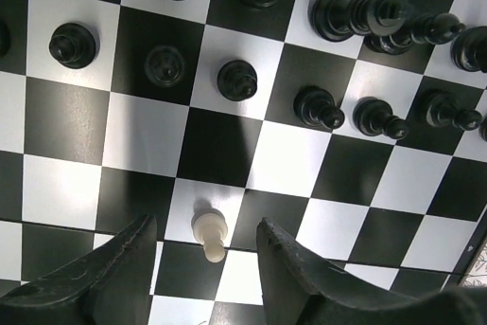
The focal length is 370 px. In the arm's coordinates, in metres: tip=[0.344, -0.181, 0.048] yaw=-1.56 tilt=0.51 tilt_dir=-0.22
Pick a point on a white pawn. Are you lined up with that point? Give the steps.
White pawn: pixel (211, 229)
Going straight down, the gripper lands at: (199, 204)
Offset right in the image: about 0.004 m
Offset up in the image: about -0.009 m
Image right, in the arm's axes = (cos(yaw), sin(yaw)) = (cos(-1.56), sin(-1.56)) = (0.011, -1.000)
Image up, in the arm's axes = (-sin(yaw), cos(yaw)) = (1.000, 0.011)
Move = offset right * image right + offset up * image up = 0.004 * (0.011, -1.000) + (-0.009) * (1.000, 0.011) = (-0.009, -0.004) m
New position = tip + move = (0.344, -0.181) + (-0.009, -0.004) = (0.335, -0.185) m
Distance to move = sqrt((-0.009)^2 + (-0.004)^2) = 0.010 m
Lined up (within 0.02 m)? 0.010 < 0.02, so yes
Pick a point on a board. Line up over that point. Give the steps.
Board: pixel (39, 156)
Going straight down, the gripper lands at: (199, 204)
Offset right in the image: about -0.067 m
Offset up in the image: about 0.025 m
Image right, in the arm's axes = (cos(yaw), sin(yaw)) = (cos(-1.56), sin(-1.56)) = (0.011, -1.000)
Image up, in the arm's axes = (-sin(yaw), cos(yaw)) = (1.000, 0.011)
Move = offset right * image right + offset up * image up = -0.067 * (0.011, -1.000) + 0.025 * (1.000, 0.011) = (0.024, 0.067) m
New position = tip + move = (0.344, -0.181) + (0.024, 0.067) = (0.368, -0.114) m
Distance to move = sqrt(0.024^2 + 0.067^2) = 0.071 m
Already lined up (within 0.02 m)? 0.071 >= 0.02, so no
